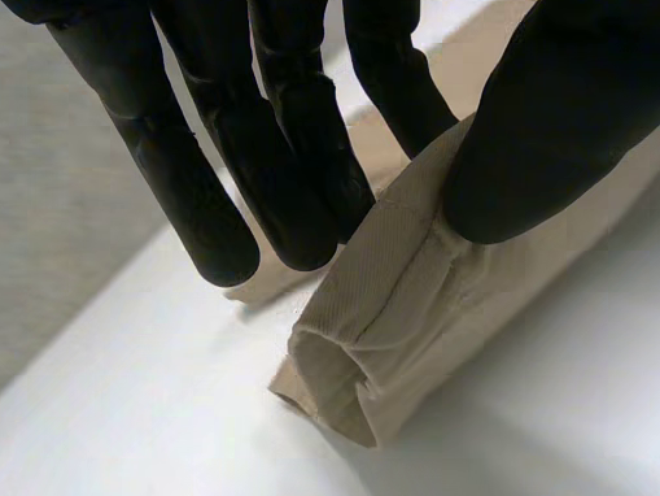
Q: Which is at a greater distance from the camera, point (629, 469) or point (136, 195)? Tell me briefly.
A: Point (136, 195), by depth.
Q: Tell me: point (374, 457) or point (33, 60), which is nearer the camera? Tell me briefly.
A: Looks like point (374, 457).
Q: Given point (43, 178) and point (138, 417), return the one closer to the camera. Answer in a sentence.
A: It's point (138, 417).
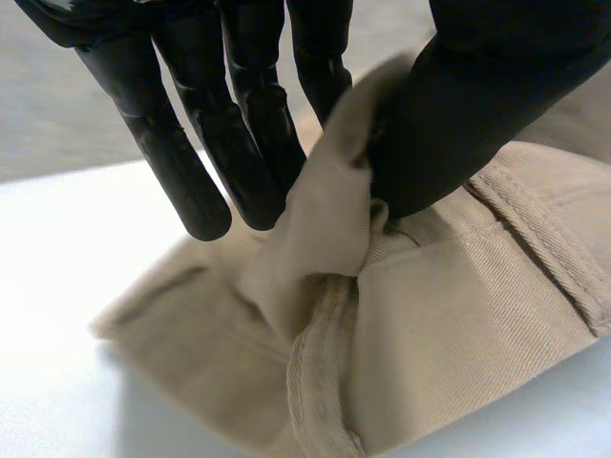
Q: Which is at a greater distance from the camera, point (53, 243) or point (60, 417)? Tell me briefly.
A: Point (53, 243), by depth.
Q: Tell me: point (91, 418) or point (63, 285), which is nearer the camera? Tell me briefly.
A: Looks like point (91, 418).
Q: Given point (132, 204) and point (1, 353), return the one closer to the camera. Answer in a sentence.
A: It's point (1, 353).
